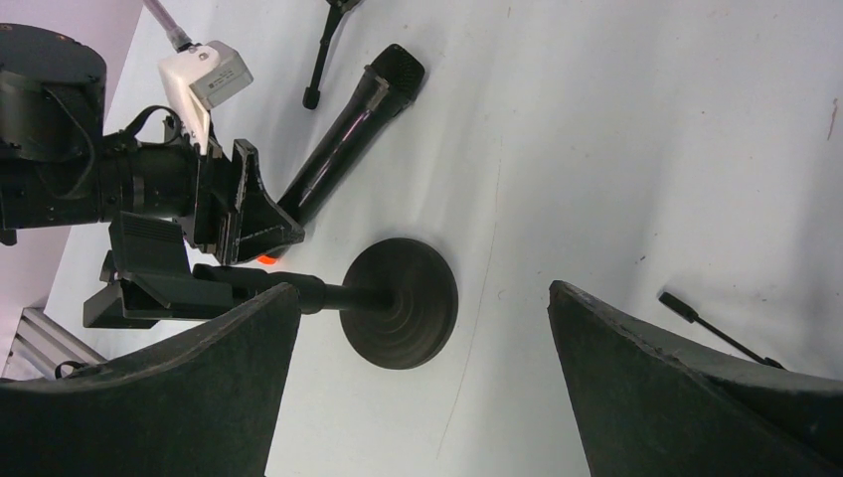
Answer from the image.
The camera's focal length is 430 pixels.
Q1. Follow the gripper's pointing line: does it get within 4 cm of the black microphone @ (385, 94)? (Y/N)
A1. N

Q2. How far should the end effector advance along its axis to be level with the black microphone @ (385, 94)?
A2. 0.25 m along the approach axis.

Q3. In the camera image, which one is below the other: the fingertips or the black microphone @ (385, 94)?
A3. In the camera image, the fingertips are below the black microphone @ (385, 94).

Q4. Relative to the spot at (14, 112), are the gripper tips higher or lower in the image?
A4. In the image, the gripper tips appear lower than the spot at (14, 112).

